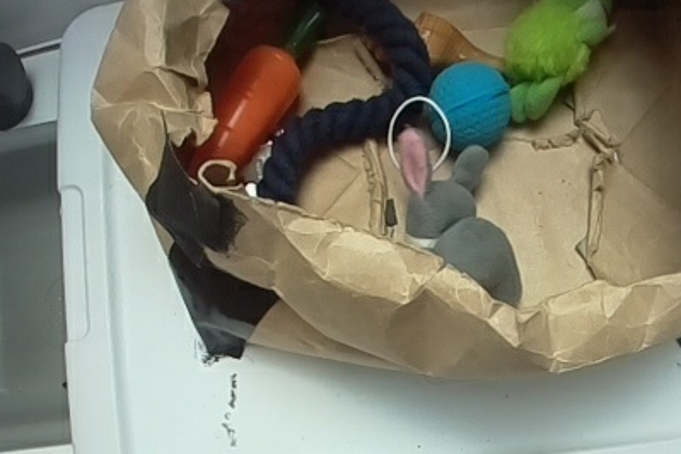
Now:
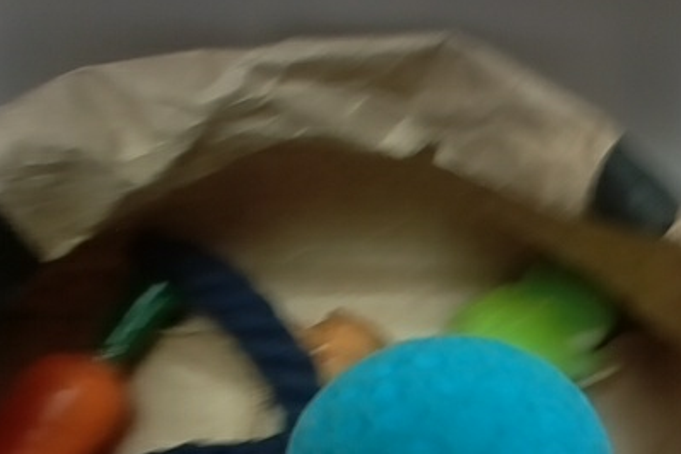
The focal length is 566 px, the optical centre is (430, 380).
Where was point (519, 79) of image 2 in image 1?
out of view
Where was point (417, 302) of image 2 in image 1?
[480, 11]
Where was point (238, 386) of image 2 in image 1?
[366, 74]
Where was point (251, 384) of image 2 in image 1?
[375, 73]
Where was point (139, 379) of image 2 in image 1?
[305, 75]
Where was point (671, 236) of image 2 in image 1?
out of view
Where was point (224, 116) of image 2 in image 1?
out of view
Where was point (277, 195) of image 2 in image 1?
out of view
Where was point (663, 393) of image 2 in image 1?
[659, 56]
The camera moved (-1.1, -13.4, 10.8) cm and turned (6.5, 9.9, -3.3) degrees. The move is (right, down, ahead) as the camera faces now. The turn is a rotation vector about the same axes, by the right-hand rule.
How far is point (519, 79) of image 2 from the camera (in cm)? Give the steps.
Same point in image 1: out of view, so can't triangulate
Estimated depth ≈ 12.4 cm
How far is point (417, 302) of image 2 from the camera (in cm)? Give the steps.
Same point in image 1: (480, 11)
Lens distortion: too large to triangulate
Estimated depth ≈ 20.5 cm
